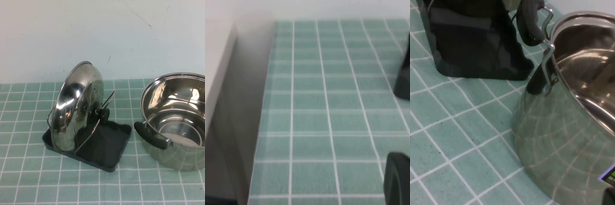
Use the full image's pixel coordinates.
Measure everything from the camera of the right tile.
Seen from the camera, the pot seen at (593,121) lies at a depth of 31.7 centimetres.
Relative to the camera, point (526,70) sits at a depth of 51.9 centimetres.
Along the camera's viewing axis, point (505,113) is 45.1 centimetres out.
